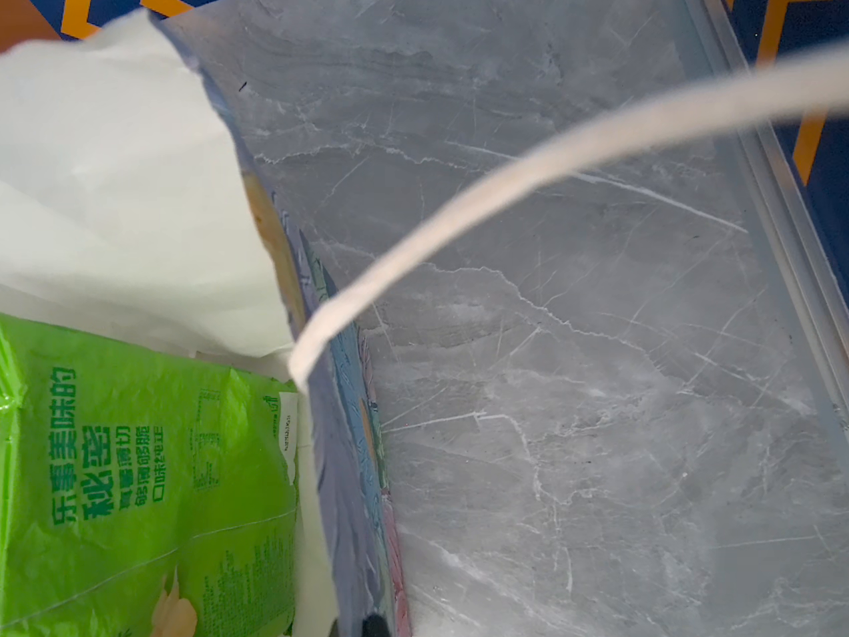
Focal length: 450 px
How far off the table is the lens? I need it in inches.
13.5 inches.
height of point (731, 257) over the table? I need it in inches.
0.0 inches.
